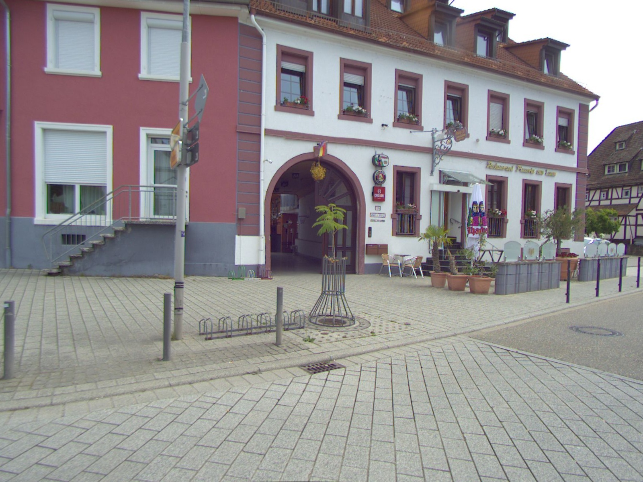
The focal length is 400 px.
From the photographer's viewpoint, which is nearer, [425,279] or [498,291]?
[498,291]

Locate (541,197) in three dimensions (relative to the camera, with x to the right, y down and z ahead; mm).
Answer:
(9834, -1894, 18281)

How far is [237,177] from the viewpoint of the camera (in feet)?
39.0

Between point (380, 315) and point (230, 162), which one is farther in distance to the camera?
point (230, 162)

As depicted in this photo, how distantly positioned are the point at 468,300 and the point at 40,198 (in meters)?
12.0

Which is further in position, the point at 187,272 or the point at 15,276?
the point at 187,272

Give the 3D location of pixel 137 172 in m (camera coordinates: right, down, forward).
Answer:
(-5.40, -1.93, 11.37)

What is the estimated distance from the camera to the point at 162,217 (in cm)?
1151

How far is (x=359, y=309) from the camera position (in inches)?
311

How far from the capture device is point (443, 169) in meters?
15.7

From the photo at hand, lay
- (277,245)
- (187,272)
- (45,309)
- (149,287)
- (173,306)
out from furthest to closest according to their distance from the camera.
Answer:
(277,245) > (187,272) > (149,287) > (45,309) > (173,306)

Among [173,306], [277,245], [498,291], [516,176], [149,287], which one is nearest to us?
[173,306]

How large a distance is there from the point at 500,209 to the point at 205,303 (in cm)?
1368

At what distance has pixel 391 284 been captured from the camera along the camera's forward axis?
1105 centimetres

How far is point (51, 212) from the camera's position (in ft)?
36.9

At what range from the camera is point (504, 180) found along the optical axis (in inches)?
676

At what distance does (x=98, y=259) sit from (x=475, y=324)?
367 inches

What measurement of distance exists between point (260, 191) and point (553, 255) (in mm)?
10944

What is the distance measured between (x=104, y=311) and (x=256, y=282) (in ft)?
14.1

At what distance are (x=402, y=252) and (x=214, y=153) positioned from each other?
23.1 ft

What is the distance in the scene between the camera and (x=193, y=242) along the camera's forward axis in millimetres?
11655

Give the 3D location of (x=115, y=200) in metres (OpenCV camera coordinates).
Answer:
(-6.05, -1.15, 11.32)

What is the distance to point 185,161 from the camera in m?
5.31
